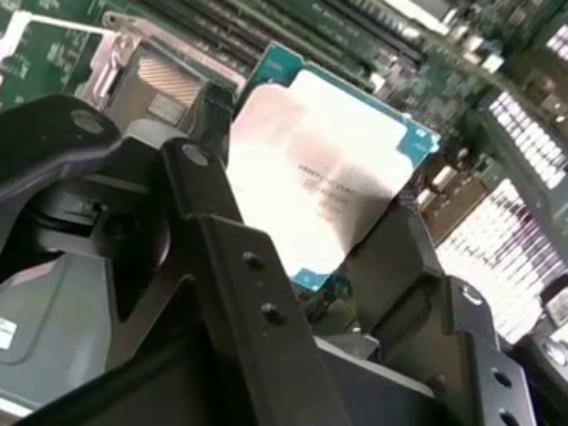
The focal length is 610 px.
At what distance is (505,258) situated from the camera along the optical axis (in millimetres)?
424

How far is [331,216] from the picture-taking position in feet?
0.51

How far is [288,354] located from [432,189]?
0.943ft

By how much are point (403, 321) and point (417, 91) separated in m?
0.23

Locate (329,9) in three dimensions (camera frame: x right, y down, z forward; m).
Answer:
(0.023, -0.101, 0.304)

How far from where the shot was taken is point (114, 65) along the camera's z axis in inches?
12.22

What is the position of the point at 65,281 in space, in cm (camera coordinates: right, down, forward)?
(-11.9, 3.7, 32.2)

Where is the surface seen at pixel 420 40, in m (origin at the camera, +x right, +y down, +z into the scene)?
(0.070, -0.088, 0.314)

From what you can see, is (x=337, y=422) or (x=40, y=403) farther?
(x=40, y=403)

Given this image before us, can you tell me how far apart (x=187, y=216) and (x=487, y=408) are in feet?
0.17

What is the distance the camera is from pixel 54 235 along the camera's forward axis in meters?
0.10

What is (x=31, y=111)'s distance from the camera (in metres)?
0.10

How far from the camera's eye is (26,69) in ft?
1.04

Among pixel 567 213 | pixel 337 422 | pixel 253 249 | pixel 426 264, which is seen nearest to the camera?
pixel 337 422

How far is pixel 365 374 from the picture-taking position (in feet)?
0.30

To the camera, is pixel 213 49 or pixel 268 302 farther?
pixel 213 49

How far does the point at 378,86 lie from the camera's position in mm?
308

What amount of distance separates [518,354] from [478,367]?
24 millimetres

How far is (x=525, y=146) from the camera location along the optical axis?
0.28 meters

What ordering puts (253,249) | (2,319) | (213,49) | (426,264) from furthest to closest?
(213,49) → (2,319) → (426,264) → (253,249)

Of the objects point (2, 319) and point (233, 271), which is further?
point (2, 319)

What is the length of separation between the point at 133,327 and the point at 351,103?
7.1 cm
